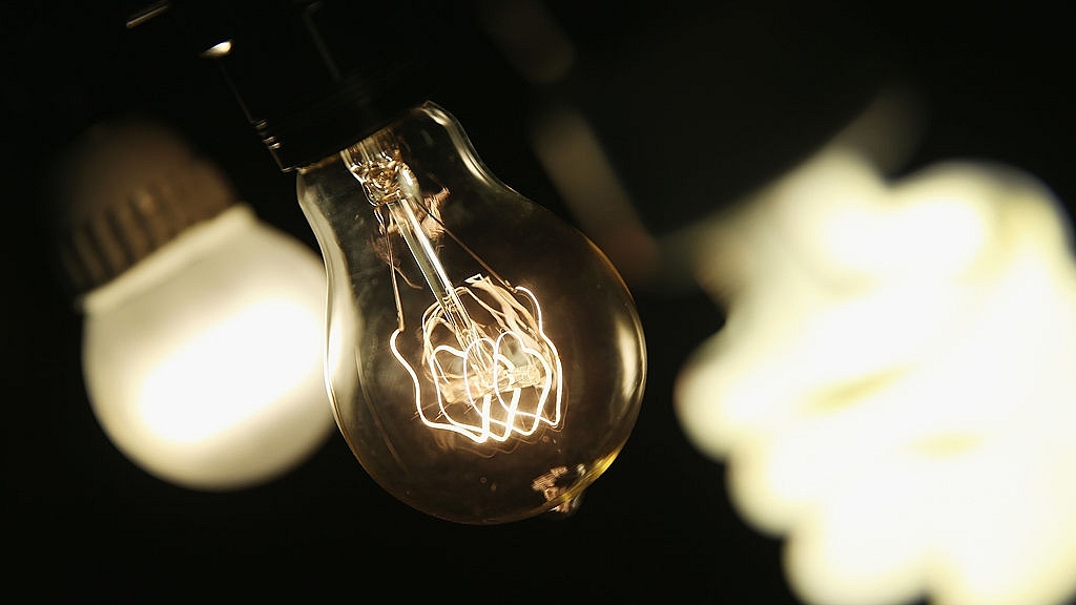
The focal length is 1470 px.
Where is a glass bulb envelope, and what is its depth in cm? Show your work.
Position in the image: (466, 330)
Opposite edges: (366, 139), (563, 510)
Span in the image = √((563 − 366)² + (510 − 139)²) = 420 px
Actual span ≈ 8.1 cm
Depth = focal length × actual span ÷ span in the image = 1470 × 8.1 ÷ 420 = 28.4 cm
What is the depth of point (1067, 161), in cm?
34.5
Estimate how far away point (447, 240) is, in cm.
28.3
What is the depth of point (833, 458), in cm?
36.7
